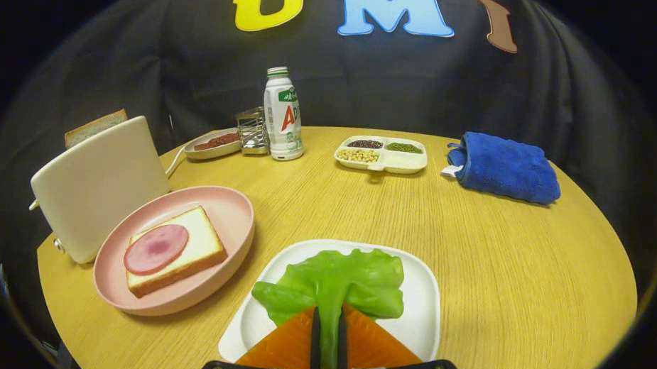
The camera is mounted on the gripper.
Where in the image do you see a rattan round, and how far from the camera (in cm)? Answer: no rattan round in this image
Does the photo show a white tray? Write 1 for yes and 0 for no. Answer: 1
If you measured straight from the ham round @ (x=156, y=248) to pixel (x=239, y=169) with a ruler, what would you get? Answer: roughly 26.9 centimeters
